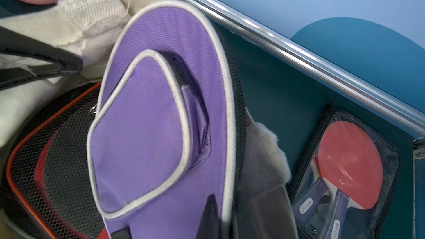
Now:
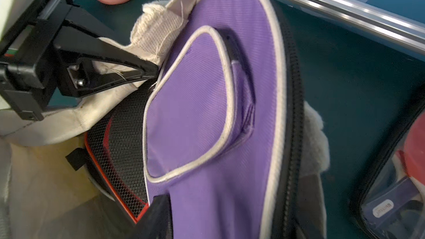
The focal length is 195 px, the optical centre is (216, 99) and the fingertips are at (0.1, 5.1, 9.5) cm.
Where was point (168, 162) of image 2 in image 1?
[125, 194]
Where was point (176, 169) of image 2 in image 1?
[136, 200]
